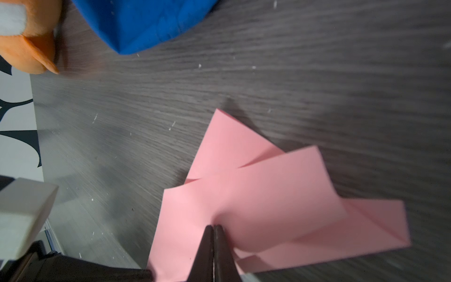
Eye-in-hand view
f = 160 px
**How far forward must the end effector still travel before its fingertips draw even with the orange plush toy? Measure in inches. A rough figure will do.**
The orange plush toy: 6 in.

**How far must the arm move sideways so the gripper is aligned with the orange plush toy? Measure in inches. A rough figure will do.**
Maybe 8 in left.

**How far from the tips of my gripper is the blue cloth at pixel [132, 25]? Measure in inches. A rough figure will do.**
5 in.

**How far are you from the paper at pixel [373, 229]? Measure from the fingertips. Measure in inches. A rough figure will do.**
I'd put it at 3 in.

**In the wrist cam, what up/down offset separates the end effector's pointing axis from the orange plush toy? Measure in inches. A rough figure will do.**
Just 5 in up.

